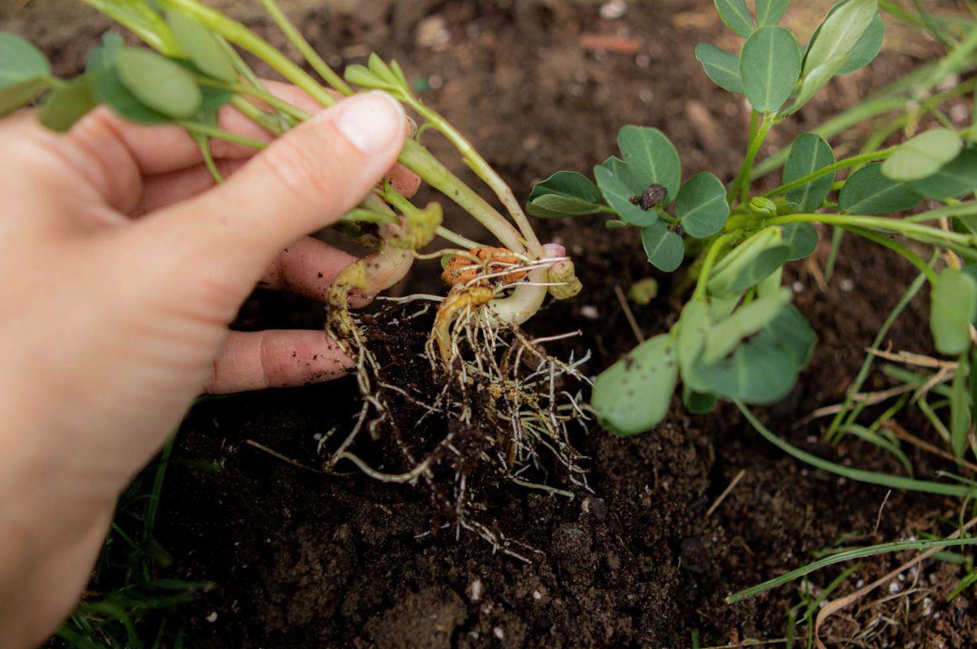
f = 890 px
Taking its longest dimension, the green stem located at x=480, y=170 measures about five centimetres.
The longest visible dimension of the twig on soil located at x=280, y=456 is two centimetres.
